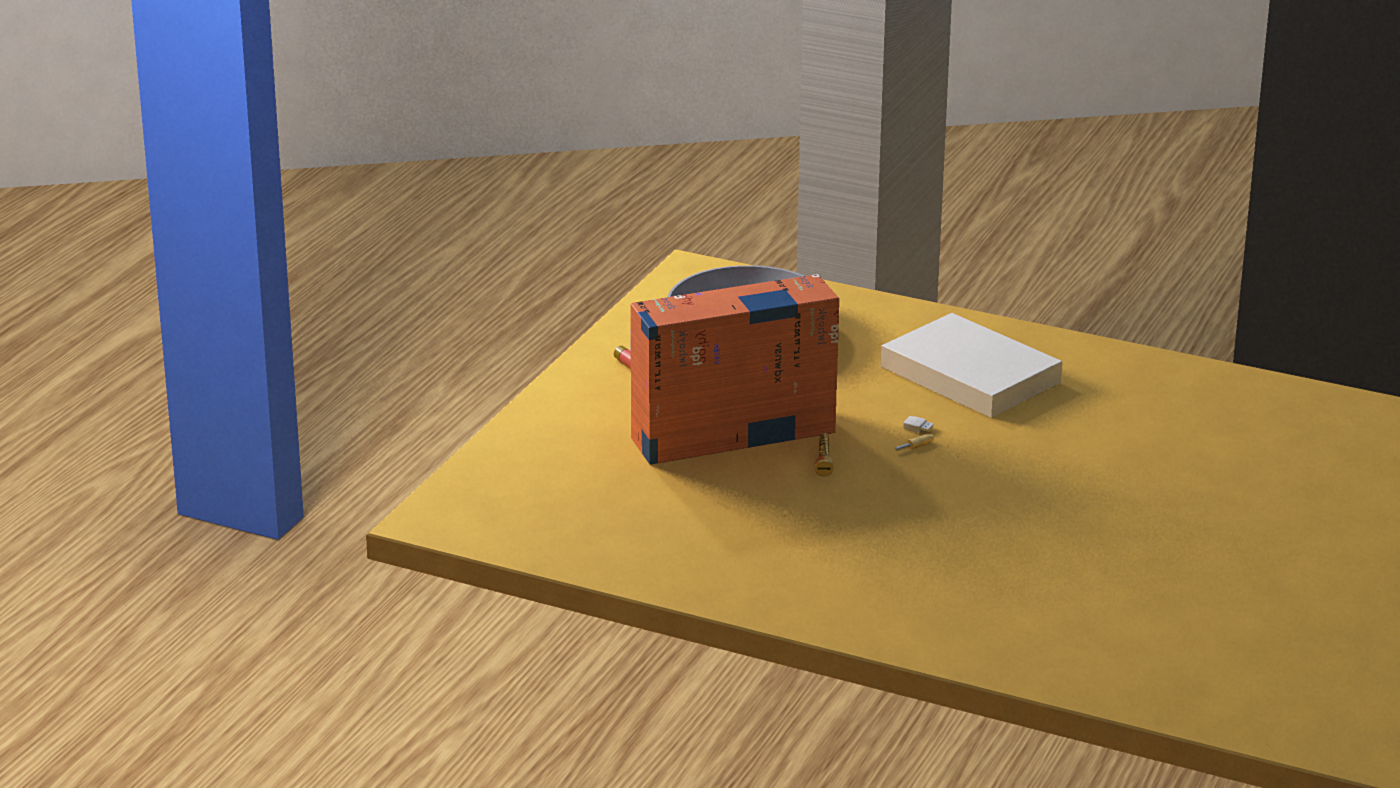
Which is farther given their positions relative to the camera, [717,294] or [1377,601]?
[717,294]

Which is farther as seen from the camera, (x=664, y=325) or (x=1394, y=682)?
(x=664, y=325)

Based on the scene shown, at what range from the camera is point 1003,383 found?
3.103 meters

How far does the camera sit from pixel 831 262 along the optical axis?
4.503 meters

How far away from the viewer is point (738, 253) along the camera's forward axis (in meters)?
5.499

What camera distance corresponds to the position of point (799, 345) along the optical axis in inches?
118.08

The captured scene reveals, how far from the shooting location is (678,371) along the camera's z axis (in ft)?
9.726

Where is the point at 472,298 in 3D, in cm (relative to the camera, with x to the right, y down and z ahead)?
(-40.5, -17.0, 533.1)

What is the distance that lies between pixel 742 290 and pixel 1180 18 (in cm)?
320.2

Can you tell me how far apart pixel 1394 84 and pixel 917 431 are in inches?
55.96

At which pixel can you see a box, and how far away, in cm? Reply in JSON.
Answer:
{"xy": [733, 368], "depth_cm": 298.5}

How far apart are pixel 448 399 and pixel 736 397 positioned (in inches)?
80.67

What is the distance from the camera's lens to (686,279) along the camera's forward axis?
3281mm

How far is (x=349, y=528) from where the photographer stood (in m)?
4.630

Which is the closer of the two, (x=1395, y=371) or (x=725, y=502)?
(x=725, y=502)

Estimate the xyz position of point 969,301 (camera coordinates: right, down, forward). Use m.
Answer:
(0.479, -0.165, 5.331)

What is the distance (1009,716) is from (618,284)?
2803mm

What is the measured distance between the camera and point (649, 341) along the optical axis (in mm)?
2937
